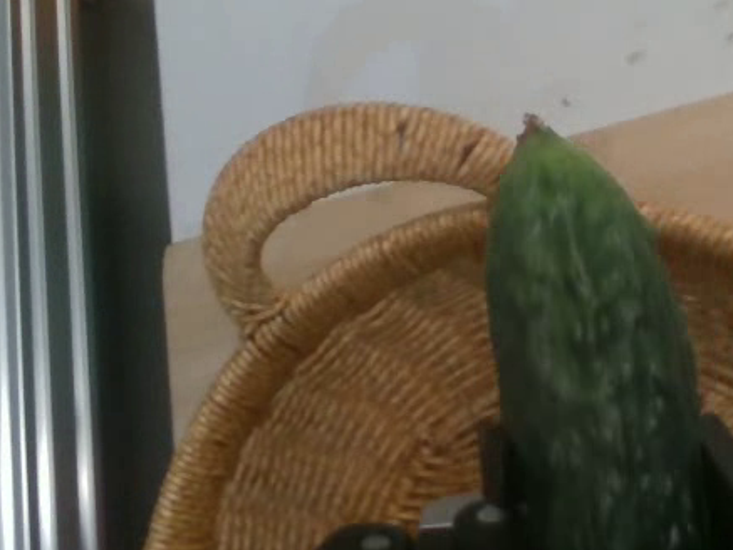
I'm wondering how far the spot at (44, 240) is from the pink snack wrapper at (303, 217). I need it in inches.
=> I can't spot any pink snack wrapper.
Using depth, how far is the spot at (326, 118) from the spot at (326, 430) (inches)?
=> 4.9 inches
camera to the cucumber distance pls
I need it in inches.
=> 6.1 inches
At what distance from the camera does the spot at (353, 113) appear (inches)?
=> 10.3 inches
